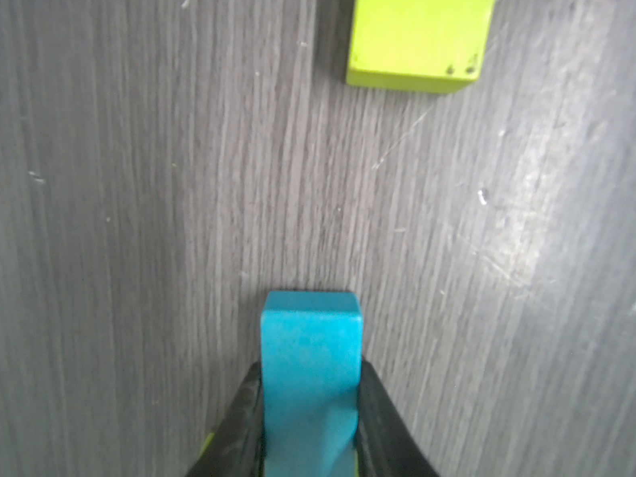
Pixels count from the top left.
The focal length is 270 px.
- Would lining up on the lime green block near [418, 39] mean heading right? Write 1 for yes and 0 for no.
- 1
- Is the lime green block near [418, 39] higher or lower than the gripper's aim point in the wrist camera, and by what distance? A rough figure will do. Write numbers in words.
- four inches up
